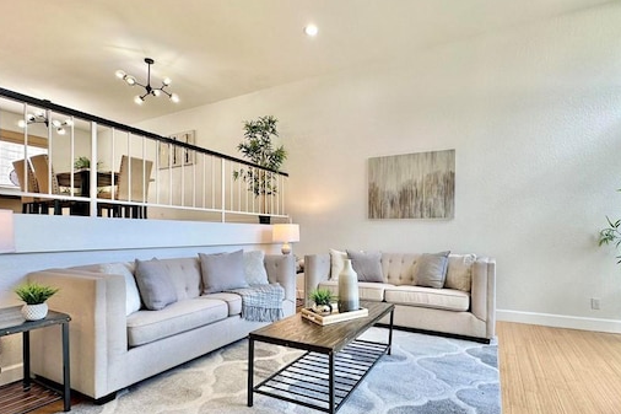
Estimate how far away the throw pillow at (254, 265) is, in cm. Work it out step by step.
Endpoints: (252, 250), (258, 285)
Physical size ≈ 38.0 cm
Apparent size = √((258 − 252)² + (285 − 250)²) = 36 px
Focal length ≈ 330 px
Distance = focal length × physical size ÷ apparent size = 330 × 38.0 ÷ 36 = 348.3 cm
